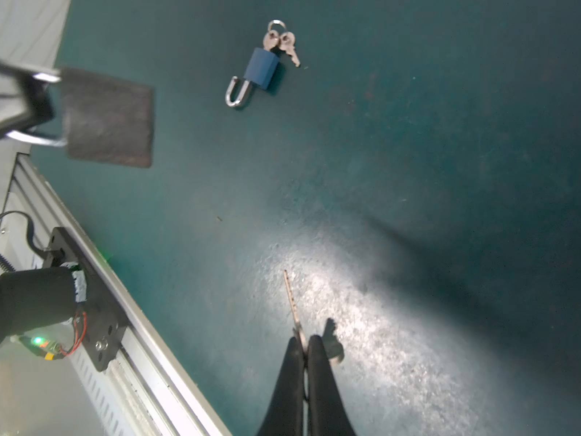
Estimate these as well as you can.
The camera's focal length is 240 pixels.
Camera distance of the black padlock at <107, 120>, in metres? Maybe 0.098 metres.
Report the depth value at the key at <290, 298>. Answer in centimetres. Around 17.8 centimetres.
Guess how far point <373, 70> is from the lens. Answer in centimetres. The camera is 15.8 centimetres from point <373, 70>.
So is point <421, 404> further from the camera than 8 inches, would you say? No.
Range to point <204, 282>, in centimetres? The camera is 23.1 centimetres from point <204, 282>.
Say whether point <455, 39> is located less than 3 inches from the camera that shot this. No.
